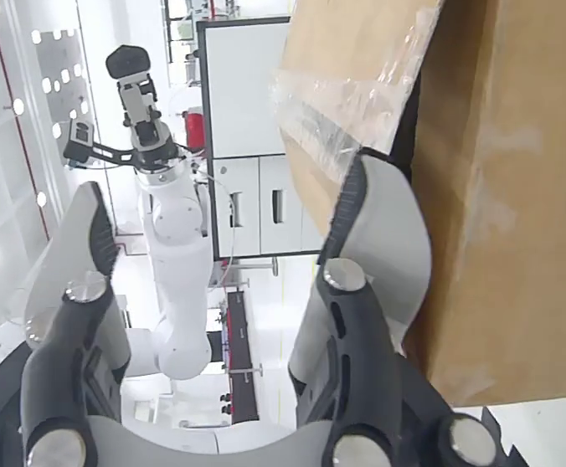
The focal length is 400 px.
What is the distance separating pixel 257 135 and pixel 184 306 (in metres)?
0.537

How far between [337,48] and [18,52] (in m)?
6.454

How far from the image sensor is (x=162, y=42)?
5.381 metres

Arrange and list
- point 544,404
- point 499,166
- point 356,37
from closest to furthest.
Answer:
1. point 499,166
2. point 356,37
3. point 544,404

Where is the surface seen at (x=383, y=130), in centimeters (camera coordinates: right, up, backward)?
(4.1, 4.0, -17.2)

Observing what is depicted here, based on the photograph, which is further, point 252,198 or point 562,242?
point 252,198

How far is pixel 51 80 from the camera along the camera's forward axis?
5562mm

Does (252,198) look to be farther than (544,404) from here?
Yes

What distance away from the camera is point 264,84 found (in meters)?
1.017

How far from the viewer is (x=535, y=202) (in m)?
0.176

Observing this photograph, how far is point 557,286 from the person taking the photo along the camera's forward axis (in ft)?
0.649

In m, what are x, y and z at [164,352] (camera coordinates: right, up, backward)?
(-0.207, -0.215, -0.735)

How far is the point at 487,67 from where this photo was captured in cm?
14.9

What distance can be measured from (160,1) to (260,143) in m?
5.211

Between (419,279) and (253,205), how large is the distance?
3.412ft

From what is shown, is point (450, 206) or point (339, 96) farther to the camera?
point (339, 96)

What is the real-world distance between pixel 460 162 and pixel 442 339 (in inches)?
3.11

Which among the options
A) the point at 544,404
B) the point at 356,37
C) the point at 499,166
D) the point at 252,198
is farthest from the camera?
the point at 252,198

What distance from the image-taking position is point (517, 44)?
5.76 inches

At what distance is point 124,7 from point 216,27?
17.399 ft

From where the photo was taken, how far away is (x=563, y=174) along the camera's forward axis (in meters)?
0.173

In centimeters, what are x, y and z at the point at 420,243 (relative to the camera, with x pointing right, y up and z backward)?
(4.1, -0.4, -13.2)

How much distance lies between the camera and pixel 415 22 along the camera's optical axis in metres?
0.154
